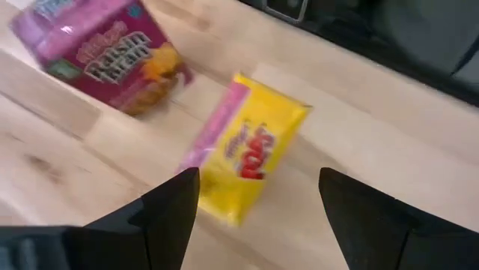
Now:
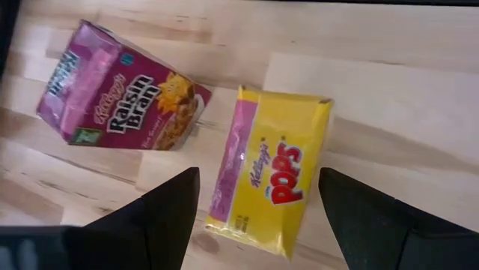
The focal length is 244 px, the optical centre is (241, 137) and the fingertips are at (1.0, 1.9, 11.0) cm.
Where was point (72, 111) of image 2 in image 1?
[58, 37]
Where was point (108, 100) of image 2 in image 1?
[100, 42]
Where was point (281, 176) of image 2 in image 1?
[252, 155]
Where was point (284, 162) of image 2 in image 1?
[258, 144]
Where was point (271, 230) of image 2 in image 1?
[229, 200]
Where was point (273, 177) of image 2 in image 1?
[245, 153]
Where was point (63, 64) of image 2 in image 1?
out of view
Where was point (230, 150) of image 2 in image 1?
[214, 120]
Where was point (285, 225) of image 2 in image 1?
[242, 199]
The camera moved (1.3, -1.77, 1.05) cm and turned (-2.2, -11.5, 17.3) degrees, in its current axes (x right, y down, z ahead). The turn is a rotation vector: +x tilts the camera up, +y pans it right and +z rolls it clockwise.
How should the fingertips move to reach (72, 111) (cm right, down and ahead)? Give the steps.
Same point in image 1: (58, 37)
Lens distortion: small
Corrected for the turn = (58, 37) rotated by (2.2, 11.5, -17.3) degrees = (104, 85)
Disparity in x = 104 - 72 = 32 px
Pixels from centre = 104 - 241 = -137 px
Depth = (focal length * move right - pixels from centre * move ahead) / disparity = (244 * 1.3 - (-137) * 1.05) / 32 = (317.2 - (-143.85)) / 32 = 461.05 / 32 = 14.4 cm
Right of the camera = (x - centre x) * depth / focal length = (72 - 241) * 14.4 / 244 = -10.0 cm
Down from the camera = (y - centre y) * depth / focal length = (111 - 137) * 14.4 / 244 = -1.5 cm
From the fingertips = (right, down, depth) - fingertips = (-10.0, -1.5, 14.4) - (1.0, 1.9, 11.0) = (-11.0, -3.4, 3.4) cm
Would the fingertips close on that exact spot? no
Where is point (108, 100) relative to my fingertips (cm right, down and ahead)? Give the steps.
Same point in image 1: (100, 42)
Lens distortion: small
Corrected for the turn = (100, 42) rotated by (2.2, 11.5, -17.3) degrees = (137, 77)
Disparity in x = 137 - 108 = 29 px
Pixels from centre = 137 - 241 = -104 px
Depth = (focal length * move right - pixels from centre * move ahead) / disparity = (244 * 1.3 - (-104) * 1.05) / 29 = (317.2 - (-109.2)) / 29 = 426.4 / 29 = 14.7 cm
Right of the camera = (x - centre x) * depth / focal length = (108 - 241) * 14.7 / 244 = -8.0 cm
Down from the camera = (y - centre y) * depth / focal length = (100 - 137) * 14.7 / 244 = -2.2 cm
From the fingertips = (right, down, depth) - fingertips = (-8.0, -2.2, 14.7) - (1.0, 1.9, 11.0) = (-9.0, -4.1, 3.7) cm
Would the fingertips close on that exact spot? no
